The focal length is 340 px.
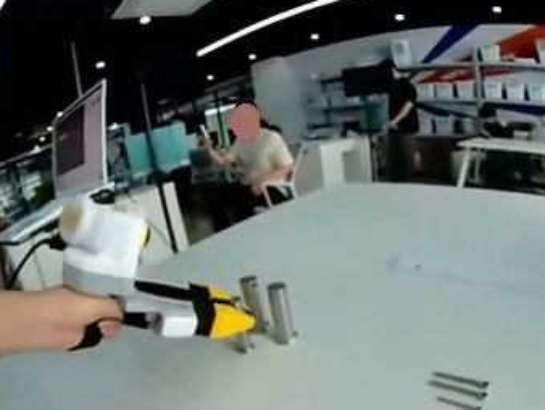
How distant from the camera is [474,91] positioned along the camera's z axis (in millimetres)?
4447

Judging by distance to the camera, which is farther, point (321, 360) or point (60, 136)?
point (60, 136)

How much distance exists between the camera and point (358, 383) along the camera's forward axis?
0.856ft

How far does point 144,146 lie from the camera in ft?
6.200

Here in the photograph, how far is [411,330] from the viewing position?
32.1 cm

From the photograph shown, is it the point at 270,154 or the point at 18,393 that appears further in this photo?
the point at 270,154

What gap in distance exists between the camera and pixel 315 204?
3.070 ft

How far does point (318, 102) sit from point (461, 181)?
3.854 meters

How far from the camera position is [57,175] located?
34.01 inches

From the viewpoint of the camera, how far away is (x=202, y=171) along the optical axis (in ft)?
15.384

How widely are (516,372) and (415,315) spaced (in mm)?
140

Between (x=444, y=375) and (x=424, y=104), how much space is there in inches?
223.97

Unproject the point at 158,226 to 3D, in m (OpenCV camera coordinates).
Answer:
(-0.751, 0.121, 2.176)

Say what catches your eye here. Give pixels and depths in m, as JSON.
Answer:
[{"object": "metal pins", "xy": [279, 312], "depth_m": 0.333}]

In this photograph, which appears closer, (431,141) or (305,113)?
(431,141)

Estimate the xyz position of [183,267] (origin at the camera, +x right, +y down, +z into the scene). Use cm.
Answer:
(-17.1, 11.3, 62.7)

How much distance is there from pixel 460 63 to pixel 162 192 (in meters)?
4.991

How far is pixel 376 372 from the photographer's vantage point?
270 millimetres
